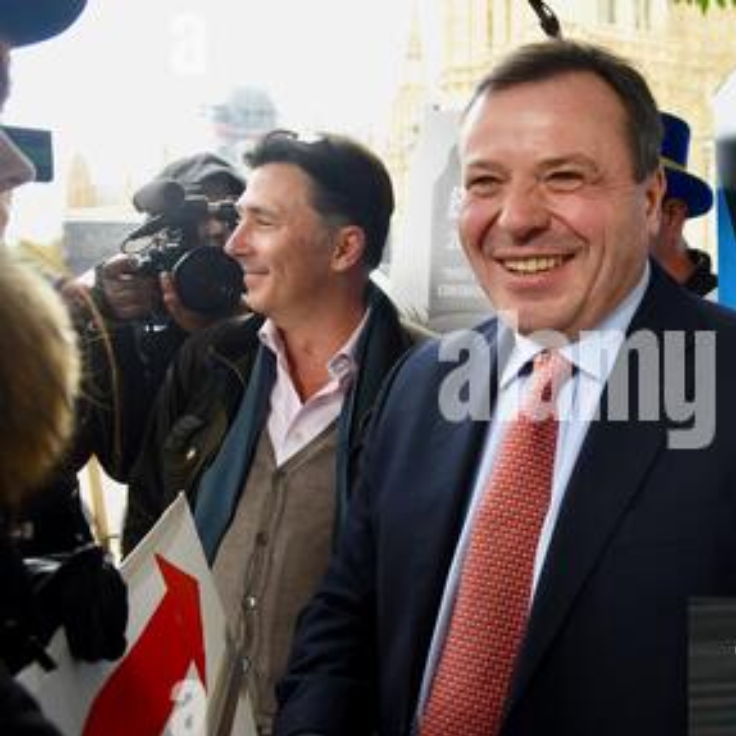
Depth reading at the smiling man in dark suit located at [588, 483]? 2.07 m
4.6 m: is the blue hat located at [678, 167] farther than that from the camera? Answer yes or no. no
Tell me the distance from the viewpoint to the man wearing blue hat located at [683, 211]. 3.21 m
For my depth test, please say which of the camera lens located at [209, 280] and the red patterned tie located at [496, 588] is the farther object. the camera lens
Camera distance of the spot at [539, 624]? 2.03 m
